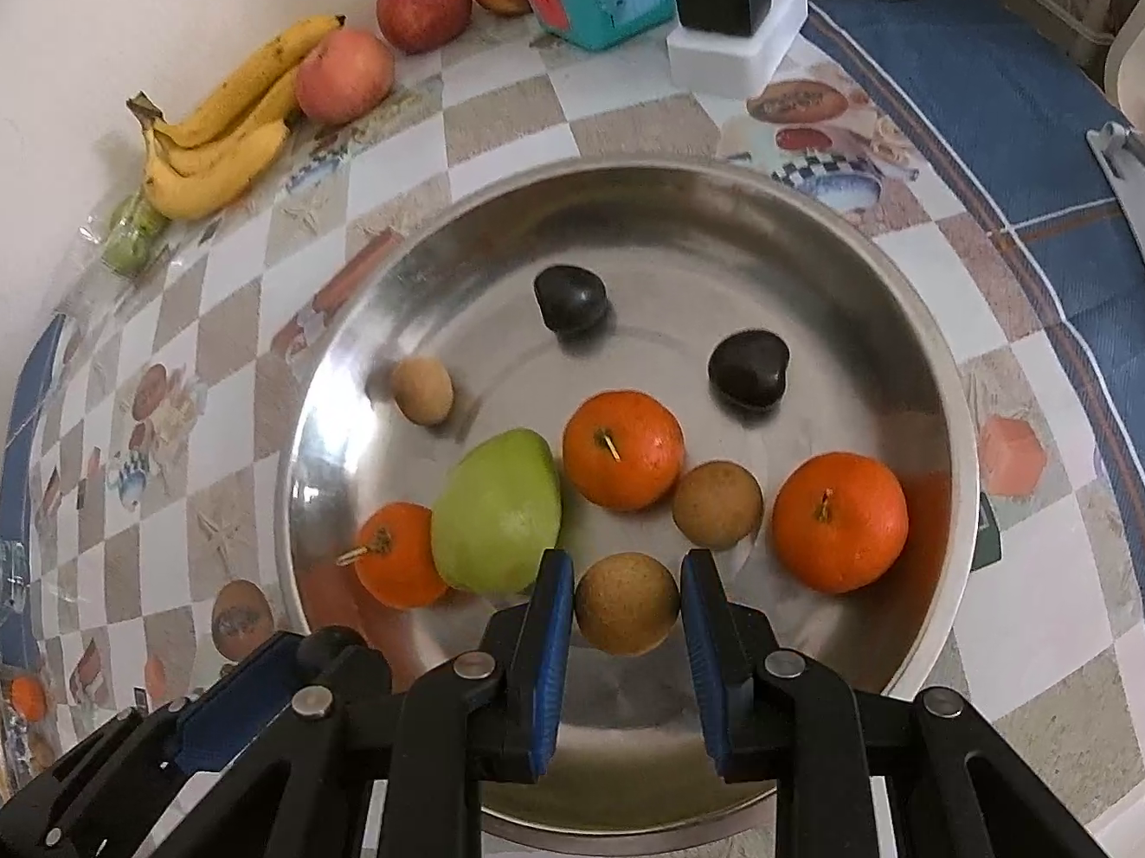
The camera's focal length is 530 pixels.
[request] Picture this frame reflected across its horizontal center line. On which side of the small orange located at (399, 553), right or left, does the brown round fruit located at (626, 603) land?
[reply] right
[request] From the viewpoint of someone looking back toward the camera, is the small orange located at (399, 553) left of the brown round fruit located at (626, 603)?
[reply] no
